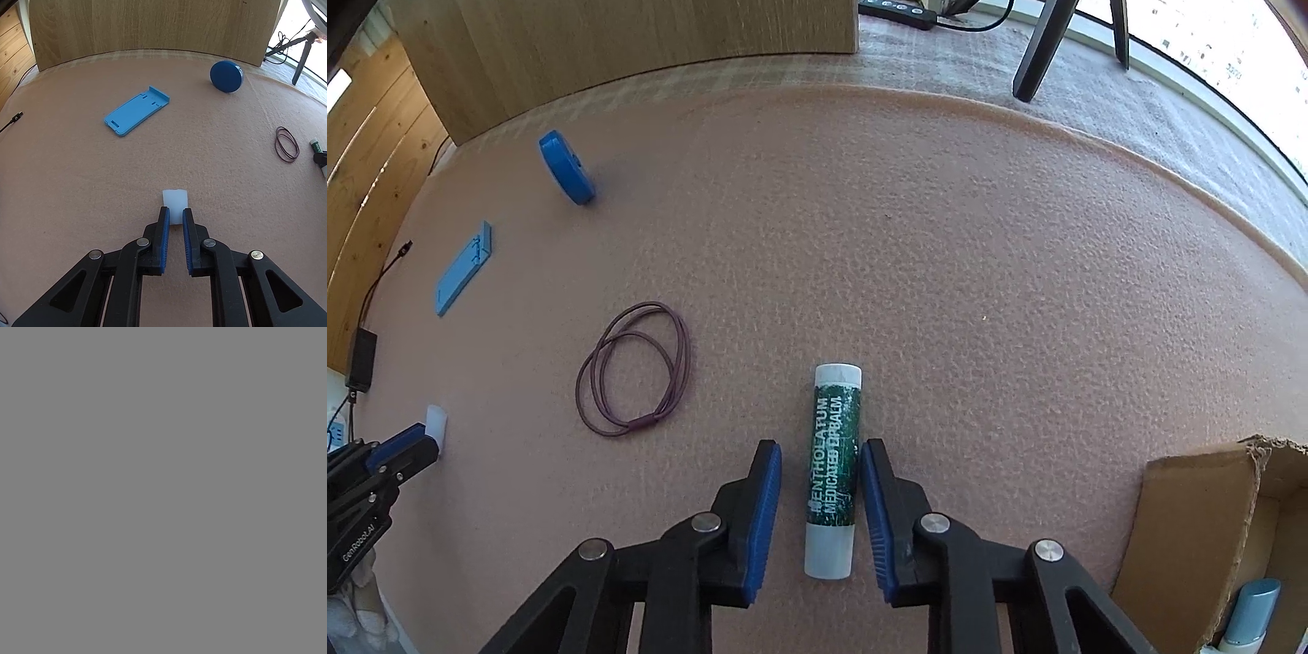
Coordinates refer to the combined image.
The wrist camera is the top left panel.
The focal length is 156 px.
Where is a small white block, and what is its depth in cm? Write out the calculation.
Position in the image: (175, 199)
Opposite edges: (174, 189), (176, 224)
Size in the image = √((176 - 174)² + (224 - 189)²) = 35 px
Actual size ≈ 3.0 cm
Distance = focal length · actual size / size in the image = 156 · 3.0 / 35 = 13.4 cm
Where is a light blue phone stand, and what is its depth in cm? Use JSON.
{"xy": [137, 115], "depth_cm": 16.6}
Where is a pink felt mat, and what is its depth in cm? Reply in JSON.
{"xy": [99, 188], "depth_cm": 13.6}
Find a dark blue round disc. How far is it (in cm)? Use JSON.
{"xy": [227, 77], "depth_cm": 18.3}
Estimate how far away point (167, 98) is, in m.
0.179
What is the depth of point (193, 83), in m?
0.206
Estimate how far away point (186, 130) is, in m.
0.170
